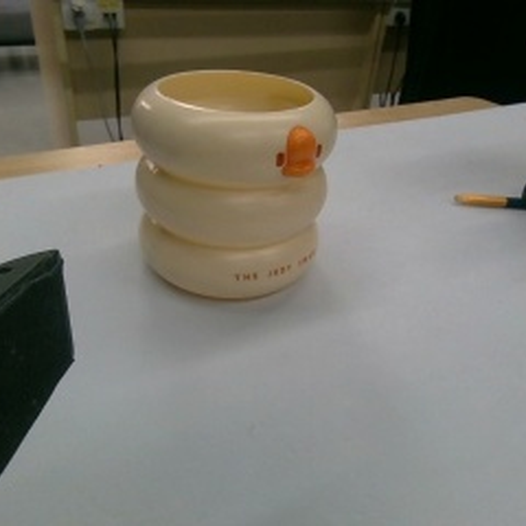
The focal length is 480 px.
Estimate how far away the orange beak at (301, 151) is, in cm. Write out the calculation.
Real size ≈ 2.2 cm
Edge pixels: (291, 177), (310, 130)
Size in pixels = √((310 - 291)² + (177 - 130)²) = 51 px
Distance = focal length · real size / size in pixels = 480 · 2.2 / 51 = 20.7 cm
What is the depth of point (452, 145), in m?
0.486
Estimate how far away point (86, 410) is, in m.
0.197
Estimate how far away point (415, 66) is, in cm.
155.5
